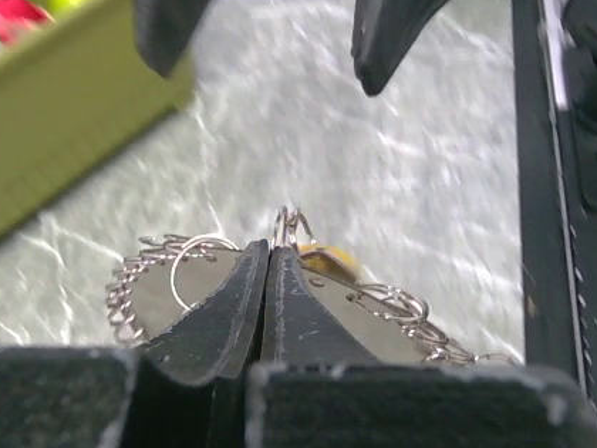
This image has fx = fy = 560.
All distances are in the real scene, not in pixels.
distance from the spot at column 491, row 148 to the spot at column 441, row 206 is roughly 3 in
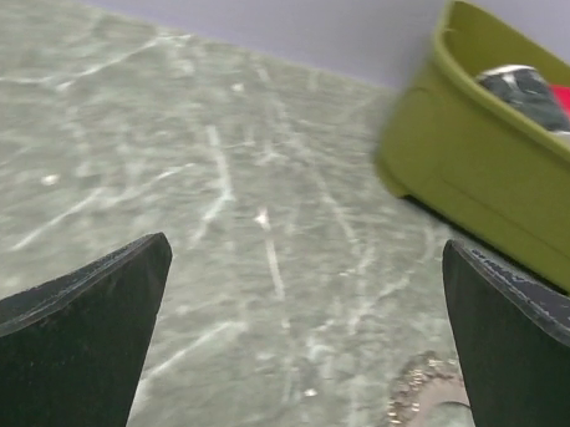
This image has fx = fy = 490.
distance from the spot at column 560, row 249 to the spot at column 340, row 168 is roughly 10 in
